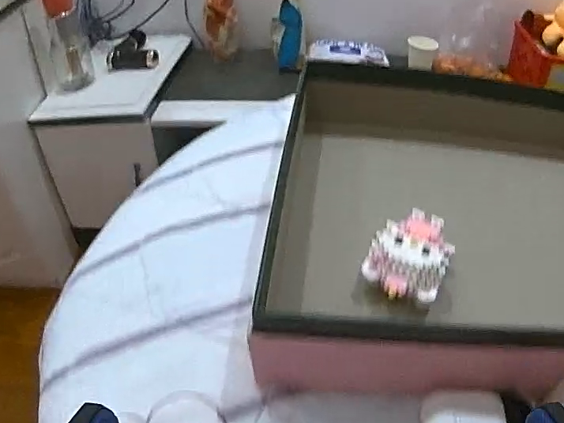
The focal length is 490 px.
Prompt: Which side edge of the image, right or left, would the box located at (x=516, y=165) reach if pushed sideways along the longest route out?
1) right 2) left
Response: 2

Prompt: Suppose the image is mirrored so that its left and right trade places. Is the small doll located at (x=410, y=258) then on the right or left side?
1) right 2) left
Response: 2

